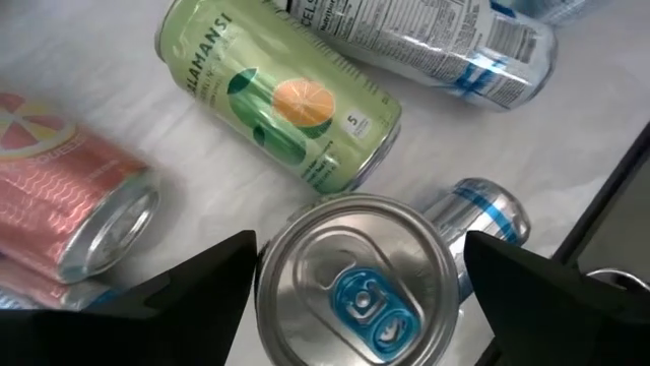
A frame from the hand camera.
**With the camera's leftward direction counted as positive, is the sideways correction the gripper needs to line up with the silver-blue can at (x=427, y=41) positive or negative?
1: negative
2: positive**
1

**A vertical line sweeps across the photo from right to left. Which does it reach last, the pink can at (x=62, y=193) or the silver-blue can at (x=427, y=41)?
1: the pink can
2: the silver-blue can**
1

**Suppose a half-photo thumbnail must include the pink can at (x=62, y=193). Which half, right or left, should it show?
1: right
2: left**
2

